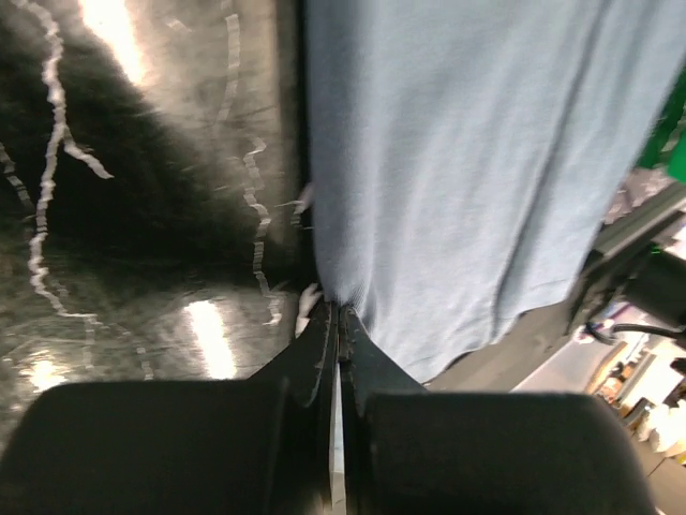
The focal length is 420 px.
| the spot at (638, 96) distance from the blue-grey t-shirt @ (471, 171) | 12 centimeters. |
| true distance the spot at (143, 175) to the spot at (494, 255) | 17 centimeters. |
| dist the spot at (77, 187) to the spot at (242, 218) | 4 centimeters. |
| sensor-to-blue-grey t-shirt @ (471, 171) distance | 17 centimeters. |
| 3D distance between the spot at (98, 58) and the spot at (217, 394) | 8 centimeters. |
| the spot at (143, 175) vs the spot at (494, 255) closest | The spot at (143, 175). |
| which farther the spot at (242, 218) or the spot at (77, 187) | The spot at (242, 218). |
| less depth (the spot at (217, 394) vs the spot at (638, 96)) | The spot at (217, 394). |
